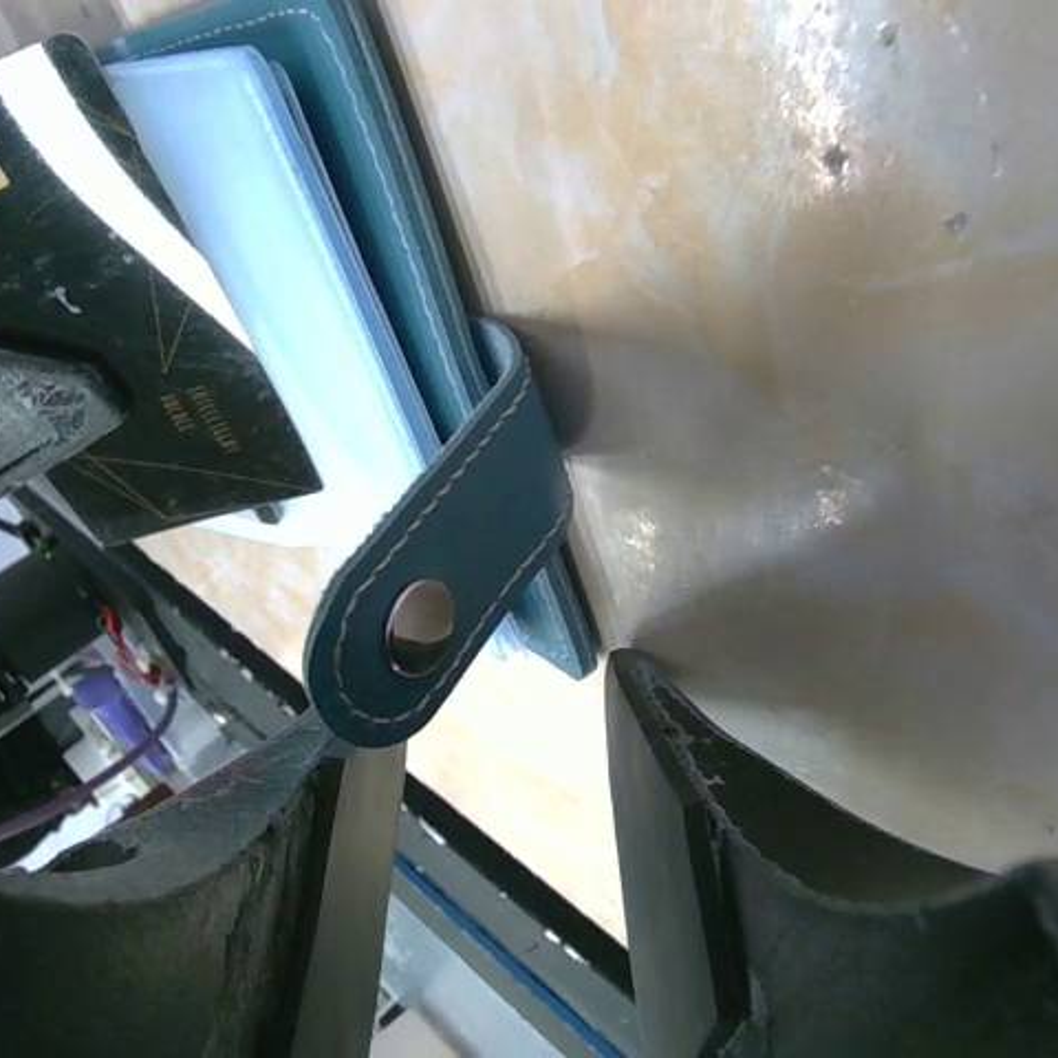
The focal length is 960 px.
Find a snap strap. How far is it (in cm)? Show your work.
Pixel: (446, 571)
Opposite edges: (346, 741), (539, 392)
Size in pixels = sqrt((539 - 346)^2 + (741 - 392)^2) = 399 px
Actual size ≈ 4.6 cm
Depth = focal length * actual size / size in pixels = 960 * 4.6 / 399 = 11.1 cm
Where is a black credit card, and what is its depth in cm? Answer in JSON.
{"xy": [49, 276], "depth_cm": 16.2}
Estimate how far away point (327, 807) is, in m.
0.089
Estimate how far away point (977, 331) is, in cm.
7.4
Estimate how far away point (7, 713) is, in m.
0.503
